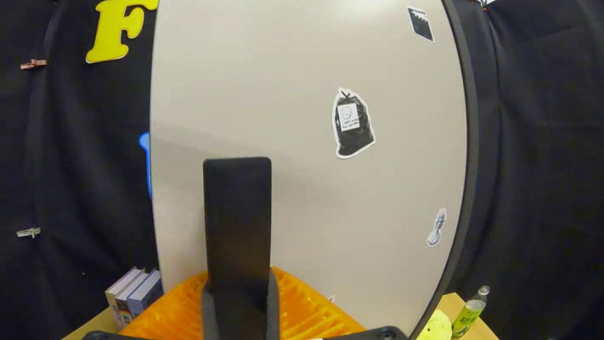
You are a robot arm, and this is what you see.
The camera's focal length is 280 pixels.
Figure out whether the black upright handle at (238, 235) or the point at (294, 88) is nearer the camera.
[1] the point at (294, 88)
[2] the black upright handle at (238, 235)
[2] the black upright handle at (238, 235)
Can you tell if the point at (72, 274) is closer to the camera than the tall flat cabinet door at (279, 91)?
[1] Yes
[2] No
[2] No
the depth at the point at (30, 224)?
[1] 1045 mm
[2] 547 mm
[2] 547 mm
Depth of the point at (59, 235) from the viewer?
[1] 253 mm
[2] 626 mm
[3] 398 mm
[2] 626 mm
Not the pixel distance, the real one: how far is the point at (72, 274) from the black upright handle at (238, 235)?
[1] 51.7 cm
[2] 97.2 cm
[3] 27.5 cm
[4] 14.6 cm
[2] 97.2 cm
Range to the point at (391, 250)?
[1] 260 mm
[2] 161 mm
[1] 260 mm
